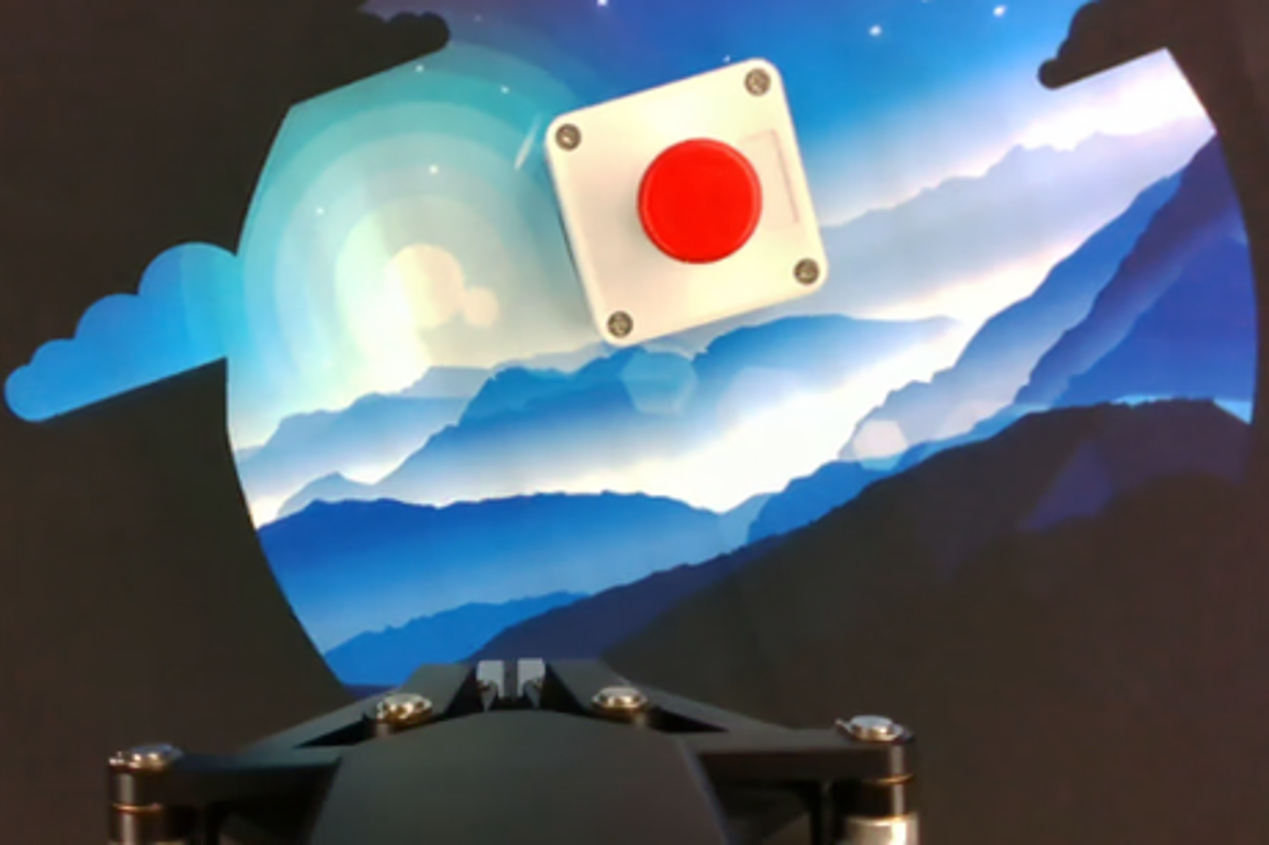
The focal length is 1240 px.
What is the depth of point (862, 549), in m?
0.440
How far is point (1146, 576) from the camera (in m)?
0.441
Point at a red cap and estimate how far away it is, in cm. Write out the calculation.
Position in the image: (700, 202)
Edge pixels: (700, 138), (700, 262)
Apparent size = 262 − 138 = 124 px
Physical size ≈ 3.3 cm
Depth = focal length × physical size / apparent size = 1240 × 3.3 / 124 = 33.0 cm
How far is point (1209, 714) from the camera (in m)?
0.446
